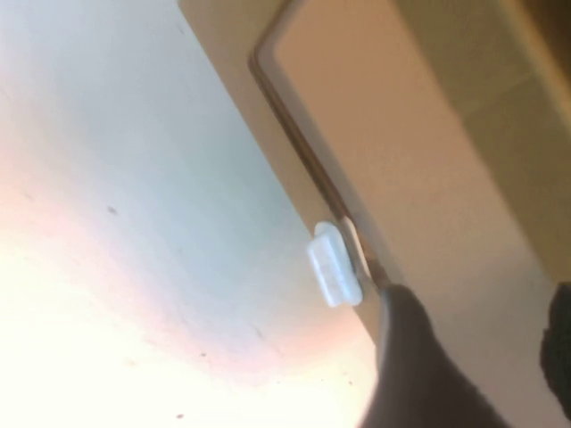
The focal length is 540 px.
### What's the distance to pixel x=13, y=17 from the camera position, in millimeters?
323 millimeters.

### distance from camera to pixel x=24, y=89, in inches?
12.9 inches.

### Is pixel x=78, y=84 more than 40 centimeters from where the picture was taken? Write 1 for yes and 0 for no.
0

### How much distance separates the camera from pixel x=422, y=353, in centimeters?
8.4 centimeters.

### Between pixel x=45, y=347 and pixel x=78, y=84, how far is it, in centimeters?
16.1 centimeters.

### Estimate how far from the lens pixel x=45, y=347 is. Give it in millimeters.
291 millimeters.

